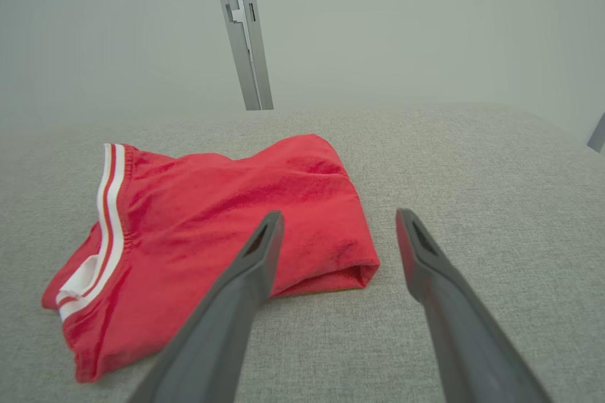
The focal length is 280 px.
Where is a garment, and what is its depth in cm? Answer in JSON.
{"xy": [183, 206], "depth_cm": 20.9}
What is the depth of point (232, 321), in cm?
6.8
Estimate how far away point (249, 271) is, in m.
0.08
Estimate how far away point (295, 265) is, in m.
0.17
